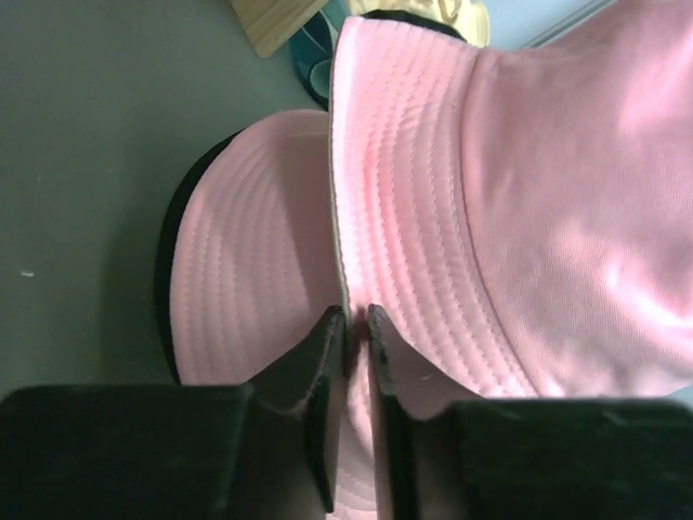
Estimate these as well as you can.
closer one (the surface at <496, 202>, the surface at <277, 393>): surface at <277, 393>
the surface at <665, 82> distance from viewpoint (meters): 0.166
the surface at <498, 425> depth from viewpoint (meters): 0.032
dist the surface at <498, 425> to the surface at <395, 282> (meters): 0.132
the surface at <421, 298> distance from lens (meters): 0.165
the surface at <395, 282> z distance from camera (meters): 0.164
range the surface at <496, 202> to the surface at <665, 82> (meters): 0.080
